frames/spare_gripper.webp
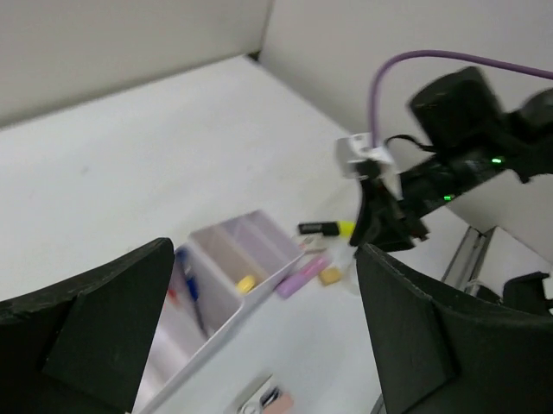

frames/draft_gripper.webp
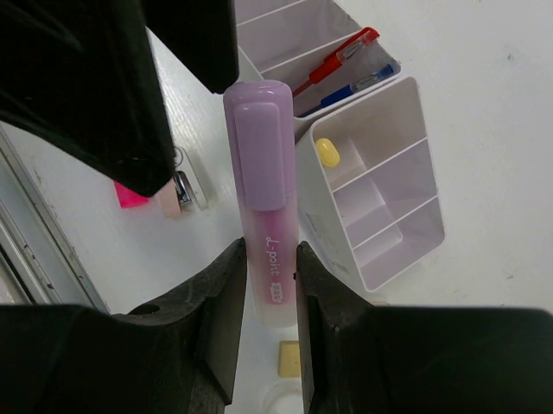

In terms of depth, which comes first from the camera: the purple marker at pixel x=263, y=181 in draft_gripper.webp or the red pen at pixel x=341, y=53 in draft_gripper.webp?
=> The purple marker
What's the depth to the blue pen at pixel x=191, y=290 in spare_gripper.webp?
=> 38.5 cm
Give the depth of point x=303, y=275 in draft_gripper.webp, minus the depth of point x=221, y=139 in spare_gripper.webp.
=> -57.2 cm
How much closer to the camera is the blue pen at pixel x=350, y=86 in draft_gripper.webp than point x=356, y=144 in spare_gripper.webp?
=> 7.3 cm
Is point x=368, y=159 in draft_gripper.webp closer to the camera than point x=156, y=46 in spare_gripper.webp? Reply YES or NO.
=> YES
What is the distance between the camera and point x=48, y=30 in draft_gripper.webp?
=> 6.0 cm
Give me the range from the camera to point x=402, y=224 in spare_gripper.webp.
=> 37.7 cm
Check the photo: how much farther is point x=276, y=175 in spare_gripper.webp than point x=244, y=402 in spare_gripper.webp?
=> 26.4 cm
